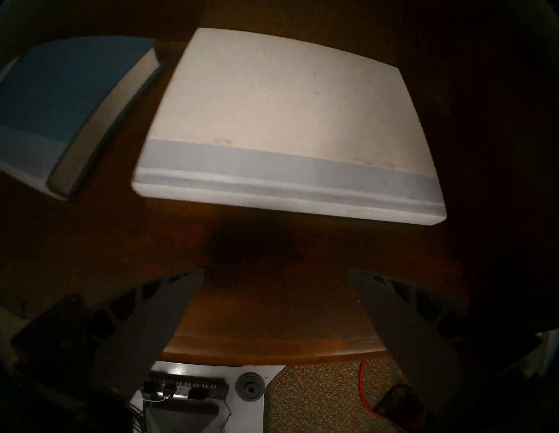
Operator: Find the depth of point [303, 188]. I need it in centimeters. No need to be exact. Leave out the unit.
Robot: 15
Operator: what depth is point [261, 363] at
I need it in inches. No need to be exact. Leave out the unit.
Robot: 5
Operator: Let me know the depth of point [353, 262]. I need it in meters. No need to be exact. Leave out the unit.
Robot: 0.16
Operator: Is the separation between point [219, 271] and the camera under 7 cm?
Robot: Nope
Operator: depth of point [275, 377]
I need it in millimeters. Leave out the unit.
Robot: 755
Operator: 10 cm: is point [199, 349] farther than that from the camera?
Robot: Yep
